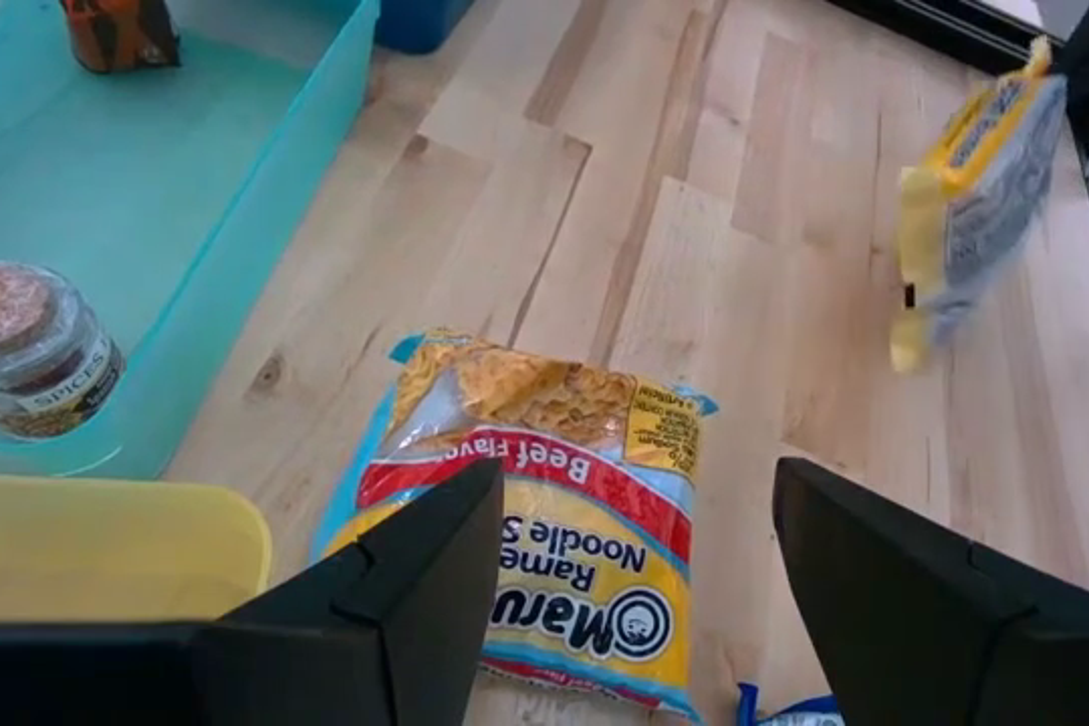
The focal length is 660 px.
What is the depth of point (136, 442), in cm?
19.4
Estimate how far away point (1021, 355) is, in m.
0.38
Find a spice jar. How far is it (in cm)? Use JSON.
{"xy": [25, 353], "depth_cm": 18.2}
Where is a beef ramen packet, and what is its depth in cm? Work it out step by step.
Position in the image: (529, 535)
Edges: (499, 672), (577, 363)
Apparent size = √((577 - 499)² + (672 - 363)²) = 319 px
Real size ≈ 10.2 cm
Distance = focal length × real size / apparent size = 660 × 10.2 / 319 = 21.1 cm
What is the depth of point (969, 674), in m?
0.06
